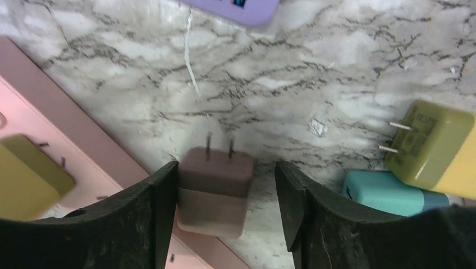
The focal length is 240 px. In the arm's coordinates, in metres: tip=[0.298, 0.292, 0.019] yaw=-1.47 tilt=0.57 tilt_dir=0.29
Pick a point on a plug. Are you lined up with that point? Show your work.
Plug: at (430, 157)
Going straight down, the gripper lands at: (228, 166)
Offset right in the image: about 0.099 m
Offset up in the image: about 0.019 m
Image right, in the arm's axes = (cos(yaw), sin(yaw)) = (cos(-1.47), sin(-1.47)) = (0.101, -0.995)
Image up, in the arm's axes = (-sin(yaw), cos(yaw)) = (0.995, 0.101)
Move = offset right * image right + offset up * image up = 0.099 * (0.101, -0.995) + 0.019 * (0.995, 0.101) = (0.029, -0.097) m
Goal = tip + move = (0.298, 0.292) + (0.029, -0.097) = (0.327, 0.195) m
Distance to move = sqrt(0.029^2 + (-0.097)^2) = 0.101 m
Lined up (within 0.02 m)? 0.101 >= 0.02, so no
